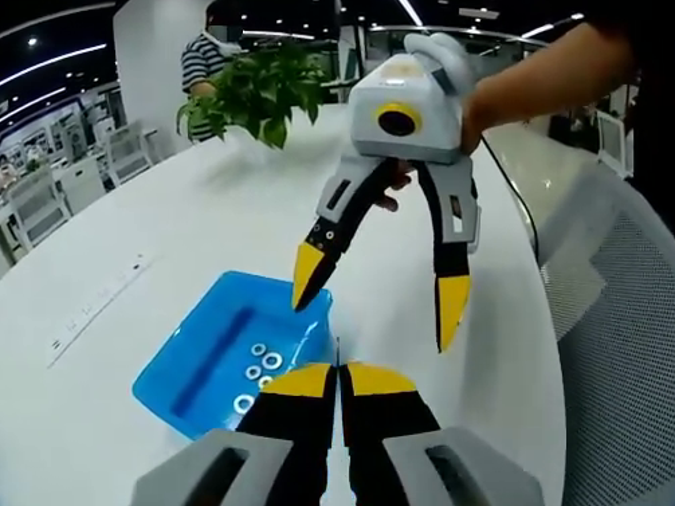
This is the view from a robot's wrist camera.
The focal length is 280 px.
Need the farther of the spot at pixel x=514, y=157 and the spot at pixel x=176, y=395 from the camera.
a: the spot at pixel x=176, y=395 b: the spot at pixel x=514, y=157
b: the spot at pixel x=514, y=157
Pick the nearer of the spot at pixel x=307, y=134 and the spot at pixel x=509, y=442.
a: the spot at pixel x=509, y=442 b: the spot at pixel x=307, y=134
a: the spot at pixel x=509, y=442
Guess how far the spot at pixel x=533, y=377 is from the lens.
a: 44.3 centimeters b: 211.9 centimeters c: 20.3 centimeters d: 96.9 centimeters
c: 20.3 centimeters
